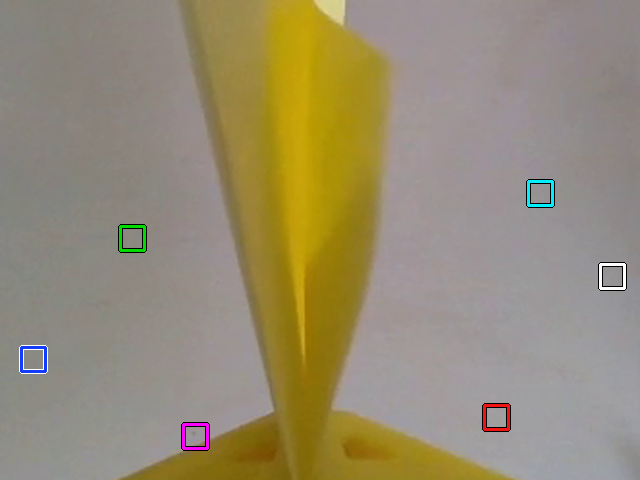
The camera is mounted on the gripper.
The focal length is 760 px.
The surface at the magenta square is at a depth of 21 centimetres.
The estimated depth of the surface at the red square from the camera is 25 centimetres.
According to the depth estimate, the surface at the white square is 27 centimetres from the camera.
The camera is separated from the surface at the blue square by 20 centimetres.
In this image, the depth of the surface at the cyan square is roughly 25 centimetres.
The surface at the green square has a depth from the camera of 20 centimetres.
